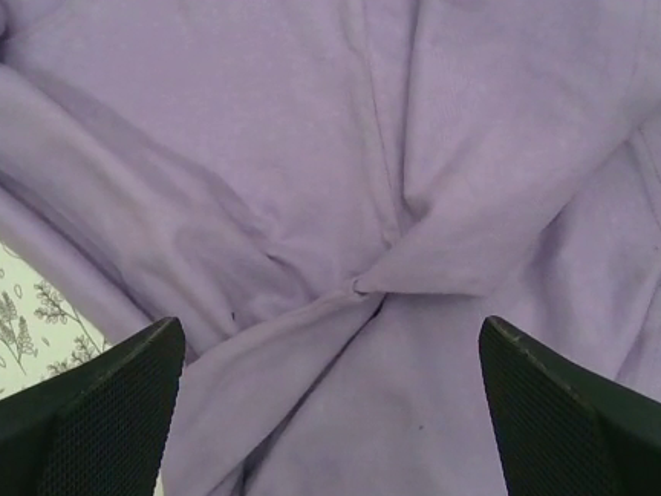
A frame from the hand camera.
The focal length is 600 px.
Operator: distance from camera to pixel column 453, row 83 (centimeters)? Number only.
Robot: 26
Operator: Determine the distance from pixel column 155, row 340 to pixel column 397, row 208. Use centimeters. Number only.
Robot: 16
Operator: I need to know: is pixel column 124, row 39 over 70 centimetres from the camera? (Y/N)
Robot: N
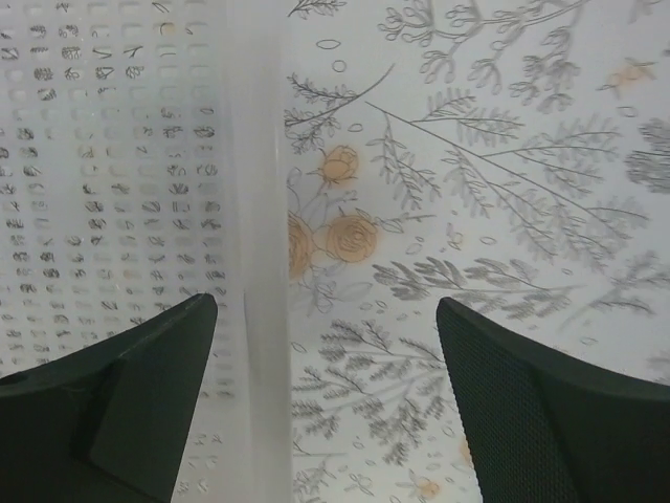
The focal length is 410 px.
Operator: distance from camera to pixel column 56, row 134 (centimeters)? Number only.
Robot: 22
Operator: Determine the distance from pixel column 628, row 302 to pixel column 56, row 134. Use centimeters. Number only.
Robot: 32
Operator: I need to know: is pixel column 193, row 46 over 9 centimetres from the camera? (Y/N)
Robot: Y
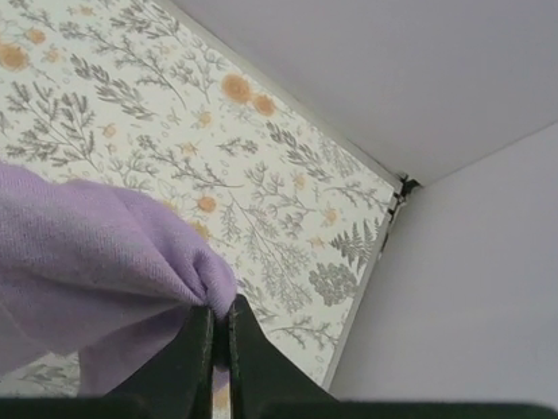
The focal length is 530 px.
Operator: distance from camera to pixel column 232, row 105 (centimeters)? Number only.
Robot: 64
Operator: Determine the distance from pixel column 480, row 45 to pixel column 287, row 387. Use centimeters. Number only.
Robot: 57
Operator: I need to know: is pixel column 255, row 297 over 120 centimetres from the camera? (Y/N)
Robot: N
